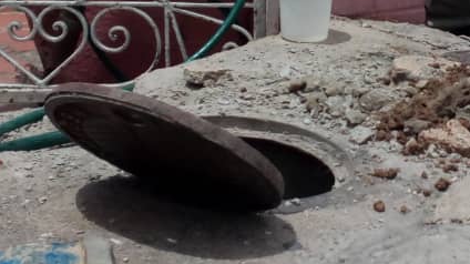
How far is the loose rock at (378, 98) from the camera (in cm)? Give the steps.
Edge pixels: (360, 106), (395, 92)
True size ≈ 10.0 cm
Size in the image = sqrt((395 - 360)^2 + (106 - 92)^2) = 38 px
Focal length ≈ 910 px
Depth = focal length * true size / size in the image = 910 * 10.0 / 38 = 239.5 cm
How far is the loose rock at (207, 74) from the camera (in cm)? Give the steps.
Edge pixels: (184, 84), (231, 70)
True size ≈ 13.7 cm
Size in the image = sqrt((231 - 184)^2 + (84 - 70)^2) = 49 px
Depth = focal length * true size / size in the image = 910 * 13.7 / 49 = 254.4 cm
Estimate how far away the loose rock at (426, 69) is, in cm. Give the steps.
Edge pixels: (390, 64), (456, 63)
True size ≈ 18.4 cm
Size in the image = sqrt((456 - 390)^2 + (64 - 63)^2) = 66 px
Depth = focal length * true size / size in the image = 910 * 18.4 / 66 = 253.7 cm
